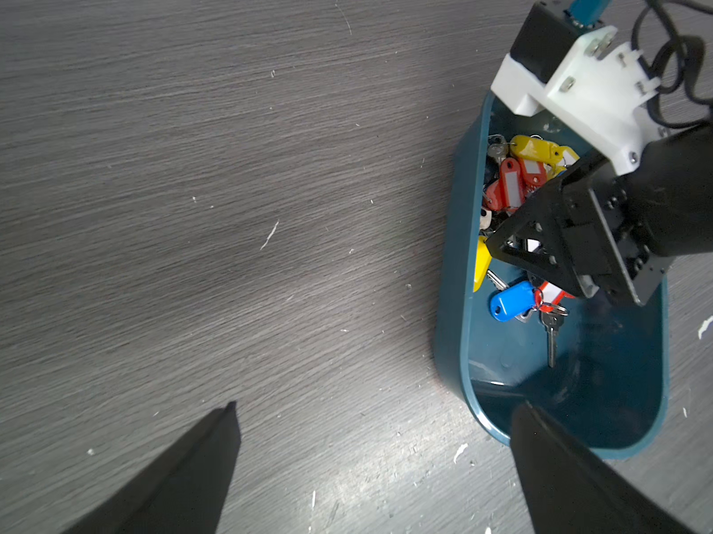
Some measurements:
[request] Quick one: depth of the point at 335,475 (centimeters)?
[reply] Roughly 21 cm.
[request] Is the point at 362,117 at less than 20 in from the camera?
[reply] Yes.
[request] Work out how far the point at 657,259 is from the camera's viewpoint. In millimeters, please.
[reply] Roughly 143 mm.
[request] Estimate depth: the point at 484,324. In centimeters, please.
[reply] Roughly 25 cm.
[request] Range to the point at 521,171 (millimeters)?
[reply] Roughly 250 mm.
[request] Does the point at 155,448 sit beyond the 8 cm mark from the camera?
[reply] Yes.
